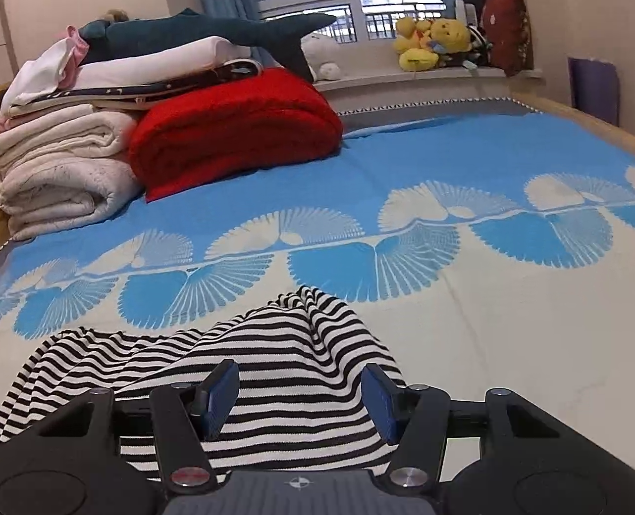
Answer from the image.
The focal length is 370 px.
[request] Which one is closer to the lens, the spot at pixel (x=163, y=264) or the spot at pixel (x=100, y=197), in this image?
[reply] The spot at pixel (x=163, y=264)
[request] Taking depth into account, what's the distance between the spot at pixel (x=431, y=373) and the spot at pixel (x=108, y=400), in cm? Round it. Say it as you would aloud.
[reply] Thirty-one centimetres
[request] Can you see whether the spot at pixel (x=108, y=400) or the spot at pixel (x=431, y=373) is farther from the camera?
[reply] The spot at pixel (x=431, y=373)
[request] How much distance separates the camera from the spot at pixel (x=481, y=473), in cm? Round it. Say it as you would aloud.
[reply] Five centimetres
